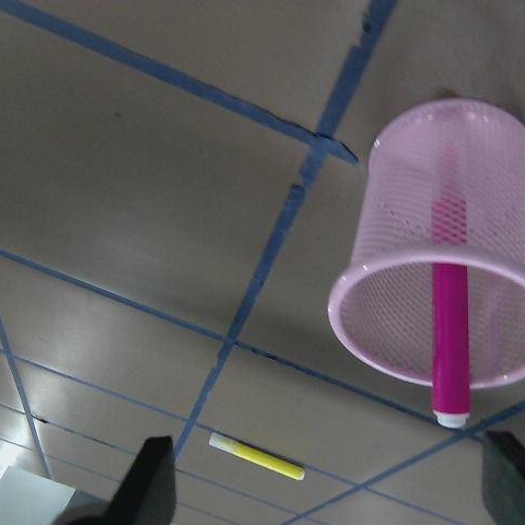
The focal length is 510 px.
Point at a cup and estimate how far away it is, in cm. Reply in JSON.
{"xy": [407, 174], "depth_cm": 20.9}
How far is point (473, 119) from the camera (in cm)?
22.2
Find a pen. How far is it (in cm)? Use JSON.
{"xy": [447, 327], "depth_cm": 20.8}
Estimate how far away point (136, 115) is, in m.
0.28
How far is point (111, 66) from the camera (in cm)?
26.3
